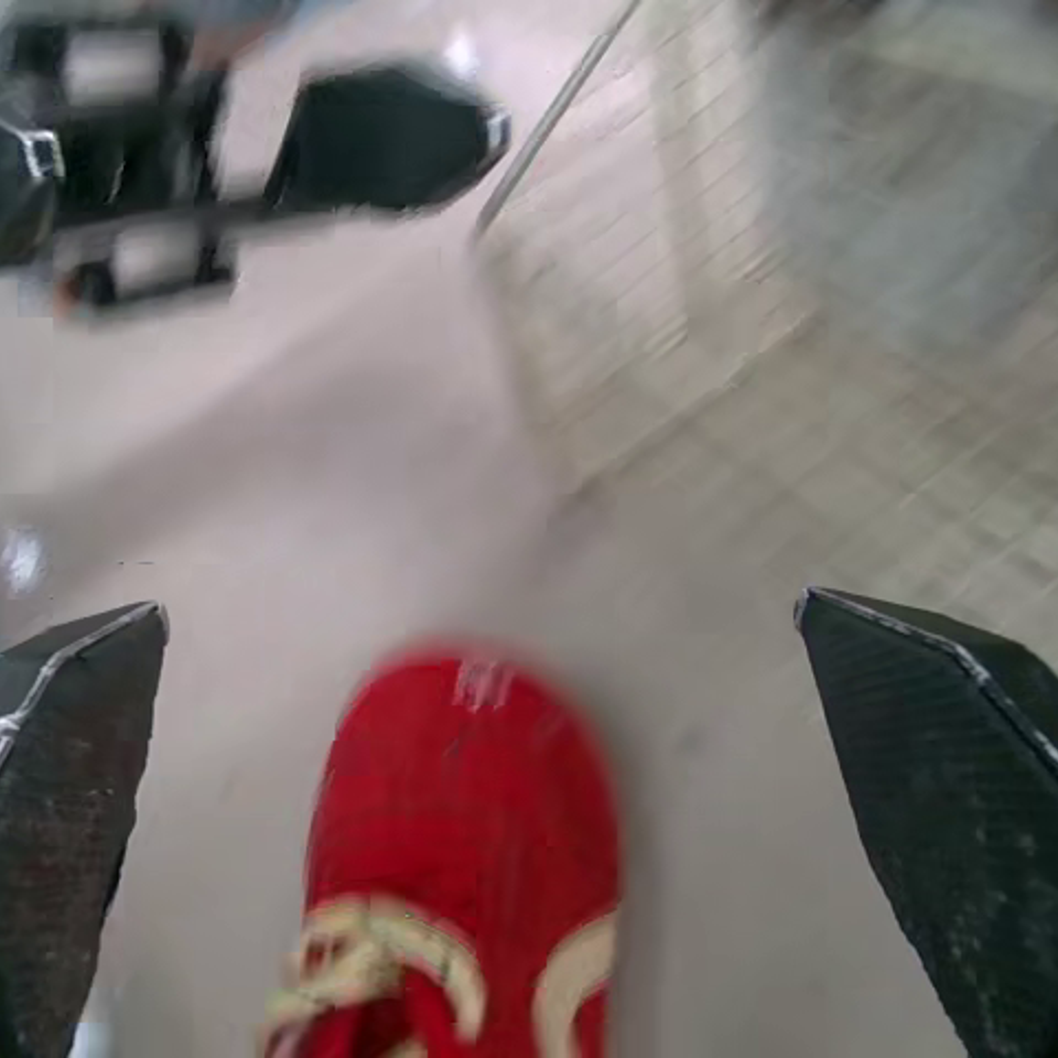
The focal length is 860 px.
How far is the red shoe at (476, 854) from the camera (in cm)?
20.9
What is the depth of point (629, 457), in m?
0.305
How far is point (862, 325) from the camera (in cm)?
29.2
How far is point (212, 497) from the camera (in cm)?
35.9
